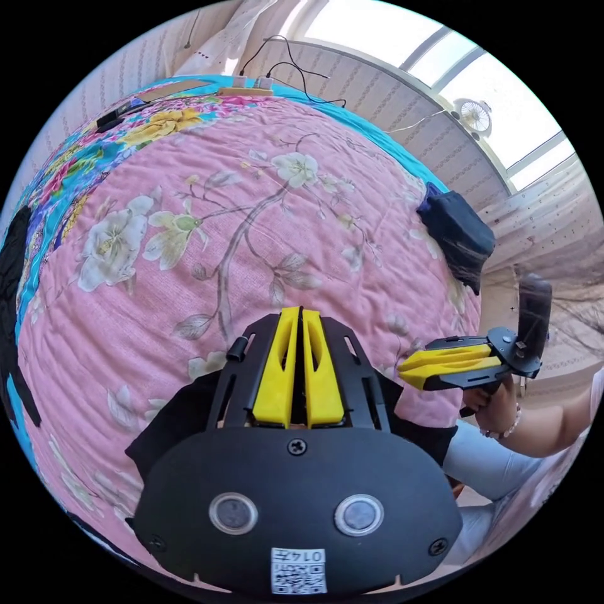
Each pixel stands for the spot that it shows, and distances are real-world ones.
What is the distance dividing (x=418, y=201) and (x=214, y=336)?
0.54m

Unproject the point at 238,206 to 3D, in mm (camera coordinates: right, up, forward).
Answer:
(-80, 122, 183)

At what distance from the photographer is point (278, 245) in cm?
19.1

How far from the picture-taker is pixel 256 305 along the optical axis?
0.558 feet

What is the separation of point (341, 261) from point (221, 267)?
0.14 m

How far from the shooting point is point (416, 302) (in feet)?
0.81

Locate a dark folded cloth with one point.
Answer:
(458, 229)

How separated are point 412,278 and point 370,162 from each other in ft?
1.05

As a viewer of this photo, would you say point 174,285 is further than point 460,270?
No

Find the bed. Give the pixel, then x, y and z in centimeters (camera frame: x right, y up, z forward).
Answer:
[207,207], at (-11.3, 11.7, 16.8)

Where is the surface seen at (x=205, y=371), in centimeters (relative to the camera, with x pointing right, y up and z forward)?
(-9.2, -5.8, 14.3)

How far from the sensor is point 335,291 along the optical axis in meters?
0.21

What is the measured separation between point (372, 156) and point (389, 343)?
0.48 meters

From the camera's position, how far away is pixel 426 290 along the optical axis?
26.5 cm

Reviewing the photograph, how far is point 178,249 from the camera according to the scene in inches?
5.88

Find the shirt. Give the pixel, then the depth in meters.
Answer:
[170, 421], 0.113 meters

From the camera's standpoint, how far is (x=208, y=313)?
6.00 inches

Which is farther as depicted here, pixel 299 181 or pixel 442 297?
pixel 442 297

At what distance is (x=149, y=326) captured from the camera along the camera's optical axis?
12.9 cm

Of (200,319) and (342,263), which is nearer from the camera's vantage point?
(200,319)
